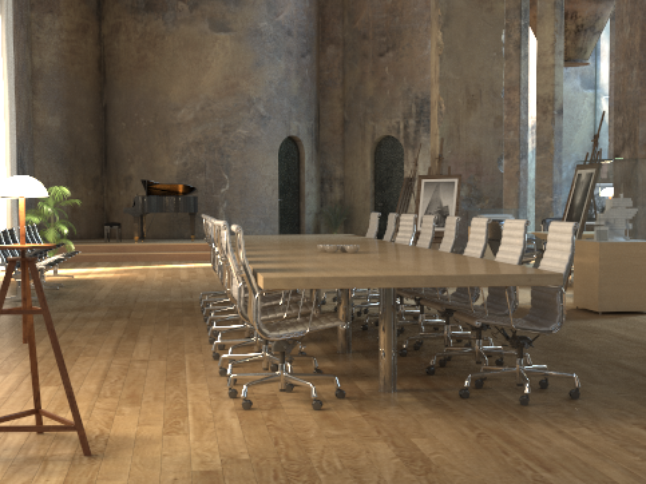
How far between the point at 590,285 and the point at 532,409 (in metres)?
5.78

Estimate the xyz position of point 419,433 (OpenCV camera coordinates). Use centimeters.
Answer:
(48, 95, 581)

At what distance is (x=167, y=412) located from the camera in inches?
252

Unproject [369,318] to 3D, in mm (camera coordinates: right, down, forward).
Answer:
(455, 757, 11513)

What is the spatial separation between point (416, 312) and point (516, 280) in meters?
4.28

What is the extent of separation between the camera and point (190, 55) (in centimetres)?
2546

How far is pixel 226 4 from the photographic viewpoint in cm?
2549

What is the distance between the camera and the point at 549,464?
514cm

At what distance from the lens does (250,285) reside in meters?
6.50

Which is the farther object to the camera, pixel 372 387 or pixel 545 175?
pixel 545 175

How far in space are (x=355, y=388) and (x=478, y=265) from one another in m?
1.06

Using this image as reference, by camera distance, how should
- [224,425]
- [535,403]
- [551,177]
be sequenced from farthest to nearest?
1. [551,177]
2. [535,403]
3. [224,425]

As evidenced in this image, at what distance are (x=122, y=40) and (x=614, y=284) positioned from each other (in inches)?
662

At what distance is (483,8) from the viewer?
19.6m

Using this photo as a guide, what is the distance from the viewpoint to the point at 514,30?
20721 mm

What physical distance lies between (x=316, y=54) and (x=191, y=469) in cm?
2294

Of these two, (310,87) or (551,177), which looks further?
(310,87)

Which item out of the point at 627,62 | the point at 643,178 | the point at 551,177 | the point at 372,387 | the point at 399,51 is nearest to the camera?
the point at 372,387

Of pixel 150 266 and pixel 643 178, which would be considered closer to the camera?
pixel 150 266

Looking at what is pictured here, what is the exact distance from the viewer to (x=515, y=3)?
67.9 feet

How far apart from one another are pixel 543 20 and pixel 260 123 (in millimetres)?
8498

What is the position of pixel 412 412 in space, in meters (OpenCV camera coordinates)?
(0.49, 0.93, 6.41)

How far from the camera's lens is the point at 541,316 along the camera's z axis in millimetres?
6983
